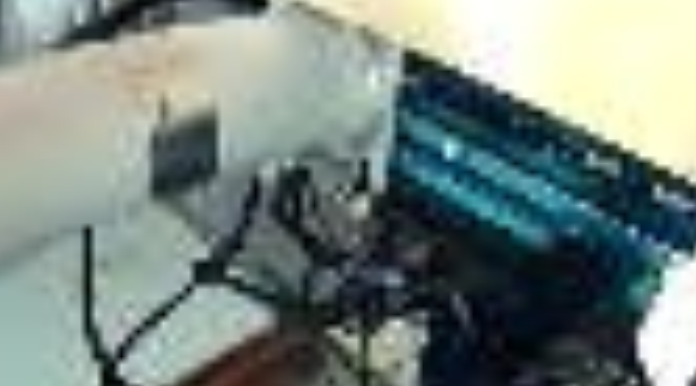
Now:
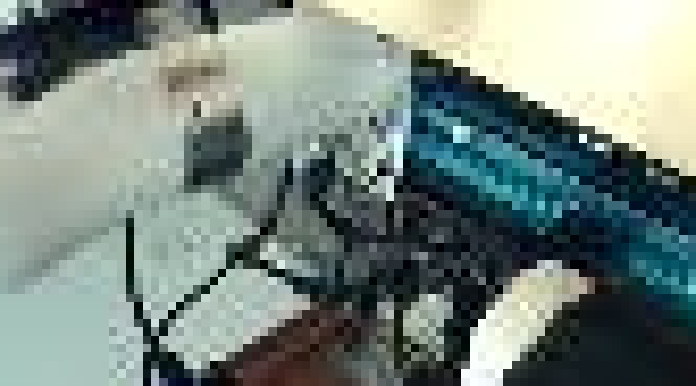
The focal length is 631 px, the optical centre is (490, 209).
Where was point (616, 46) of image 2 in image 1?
[634, 46]
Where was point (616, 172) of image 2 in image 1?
[617, 191]
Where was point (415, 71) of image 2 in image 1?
[404, 75]
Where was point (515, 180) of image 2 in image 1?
[504, 198]
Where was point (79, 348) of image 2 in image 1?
[18, 366]
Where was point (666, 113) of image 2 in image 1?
[687, 118]
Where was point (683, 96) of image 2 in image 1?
out of view
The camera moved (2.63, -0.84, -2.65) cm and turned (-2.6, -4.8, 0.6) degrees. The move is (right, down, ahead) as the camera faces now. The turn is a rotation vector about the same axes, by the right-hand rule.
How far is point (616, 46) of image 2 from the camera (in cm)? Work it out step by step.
In image 1: (634, 46)
Lens distortion: small
Without the rotation = (634, 46) rotated by (2.6, 4.8, -0.6) degrees = (691, 9)
Disparity in x = 691 − 616 = 75 px
Pixels from centre = 691 − 490 = 201 px
Depth = (focal length × move right − pixels from centre × move ahead) / disparity = (631 × 2.63 − 201 × (-2.65)) / 75 = (1659.53 − (-532.65)) / 75 = 2192.18 / 75 = 29.2 cm
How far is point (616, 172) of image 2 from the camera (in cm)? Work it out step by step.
In image 1: (617, 191)
Lens distortion: small
Without the rotation = (617, 191) rotated by (2.6, 4.8, -0.6) degrees = (673, 160)
Disparity in x = 673 − 616 = 57 px
Pixels from centre = 673 − 490 = 183 px
Depth = (focal length × move right − pixels from centre × move ahead) / disparity = (631 × 2.63 − 183 × (-2.65)) / 57 = (1659.53 − (-484.95)) / 57 = 2144.48 / 57 = 37.6 cm
